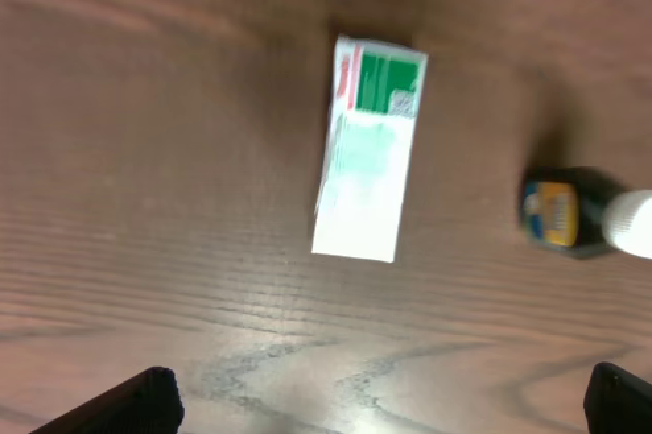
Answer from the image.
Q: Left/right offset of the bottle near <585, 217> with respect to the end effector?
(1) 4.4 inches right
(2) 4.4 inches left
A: 1
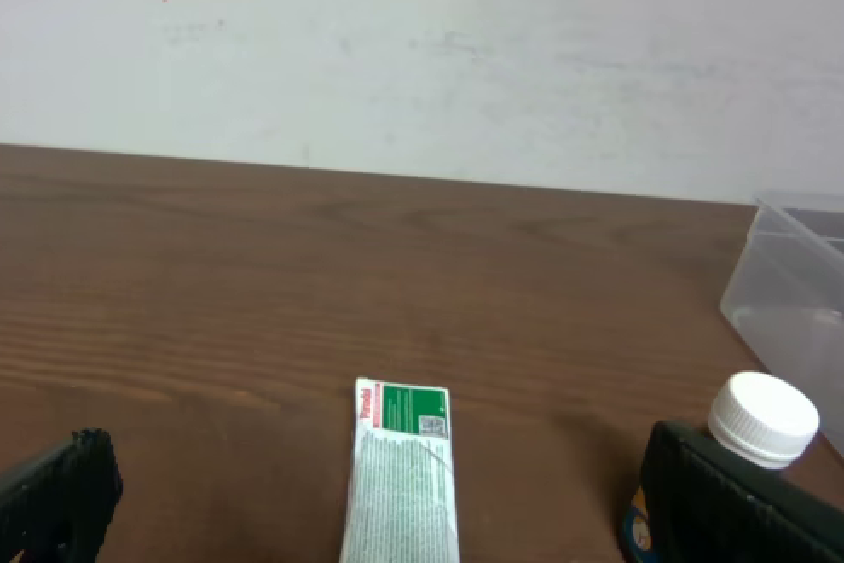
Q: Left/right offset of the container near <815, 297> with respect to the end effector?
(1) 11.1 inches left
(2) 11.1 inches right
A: 2
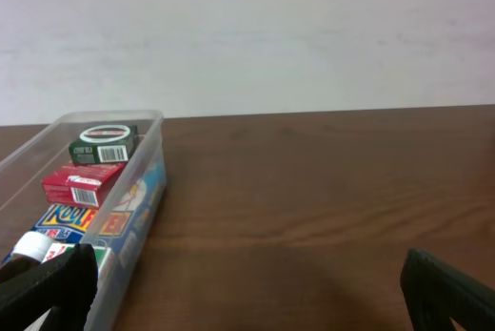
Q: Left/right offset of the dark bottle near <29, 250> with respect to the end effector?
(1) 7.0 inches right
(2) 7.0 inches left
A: 2
